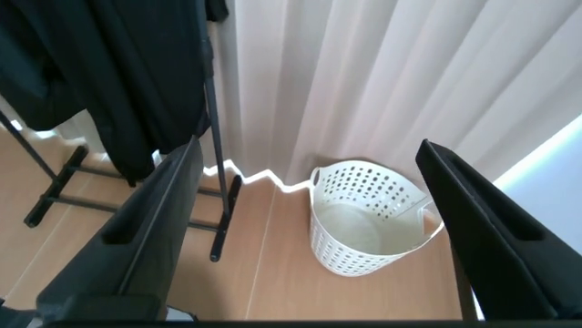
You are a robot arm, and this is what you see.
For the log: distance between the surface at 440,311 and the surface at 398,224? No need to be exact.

Estimated: 37 cm.

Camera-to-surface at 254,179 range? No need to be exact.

It's roughly 136 cm from the lens.

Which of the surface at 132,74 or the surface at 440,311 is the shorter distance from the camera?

The surface at 132,74 is the nearer one.

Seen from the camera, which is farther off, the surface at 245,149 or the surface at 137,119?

That's the surface at 245,149.

